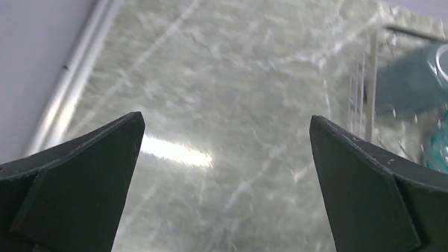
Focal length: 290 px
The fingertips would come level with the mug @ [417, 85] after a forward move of 15 cm.
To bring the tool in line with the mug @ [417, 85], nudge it right.
